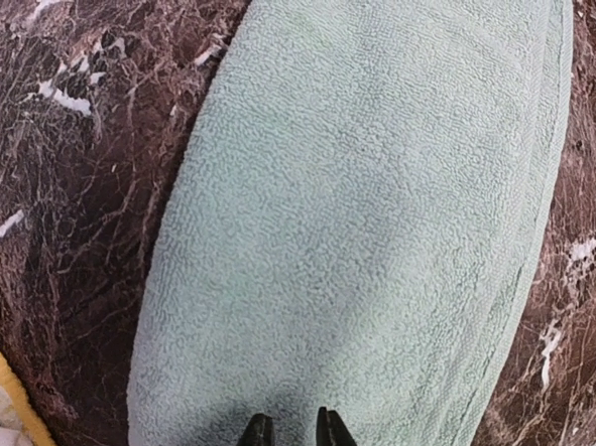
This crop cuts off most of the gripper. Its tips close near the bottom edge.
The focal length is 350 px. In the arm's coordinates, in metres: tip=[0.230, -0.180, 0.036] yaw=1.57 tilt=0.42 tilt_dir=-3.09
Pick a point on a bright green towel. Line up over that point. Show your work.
Bright green towel: pixel (349, 246)
Spot straight below the gripper: (296, 406)
Error right in the image ≈ 0.018 m
Error up in the image ≈ 0.052 m
Image right, in the arm's axes = (cos(yaw), sin(yaw)) = (cos(1.57), sin(1.57)) = (0.001, 1.000)
Image up, in the arm's axes = (-sin(yaw), cos(yaw)) = (-1.000, 0.001)
Move = error right · image right + error up · image up = 0.018 · (0.001, 1.000) + 0.052 · (-1.000, 0.001) = (-0.052, 0.018) m
Target = tip + move = (0.230, -0.180) + (-0.052, 0.018) = (0.178, -0.162) m
Distance to move = √((-0.052)² + 0.018²) = 0.055 m
Lined up to begin with (within 0.02 m)? 0.055 ≥ 0.02, so no
